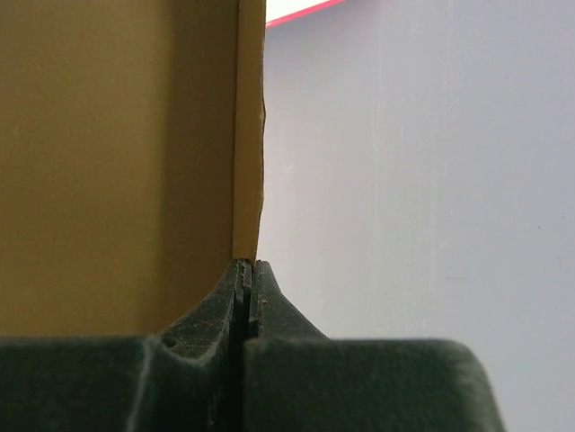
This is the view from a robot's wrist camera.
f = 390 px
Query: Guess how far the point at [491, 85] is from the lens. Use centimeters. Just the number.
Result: 44.7
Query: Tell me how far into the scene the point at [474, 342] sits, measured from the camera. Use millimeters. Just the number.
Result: 439
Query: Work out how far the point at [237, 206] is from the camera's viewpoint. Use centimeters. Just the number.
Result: 18.4
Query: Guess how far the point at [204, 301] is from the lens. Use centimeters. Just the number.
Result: 9.8
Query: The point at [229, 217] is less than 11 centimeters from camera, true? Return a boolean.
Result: False
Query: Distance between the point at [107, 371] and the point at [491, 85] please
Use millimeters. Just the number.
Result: 507
